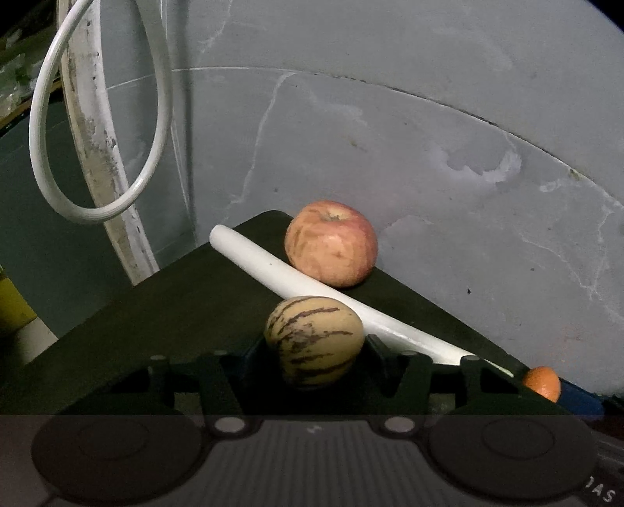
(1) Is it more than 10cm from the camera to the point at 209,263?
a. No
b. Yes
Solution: b. Yes
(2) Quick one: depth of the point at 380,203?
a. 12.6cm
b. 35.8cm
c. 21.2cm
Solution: c. 21.2cm
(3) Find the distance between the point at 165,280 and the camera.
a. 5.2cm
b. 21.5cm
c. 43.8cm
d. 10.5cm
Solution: b. 21.5cm
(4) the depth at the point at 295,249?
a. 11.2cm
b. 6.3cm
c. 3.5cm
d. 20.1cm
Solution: d. 20.1cm
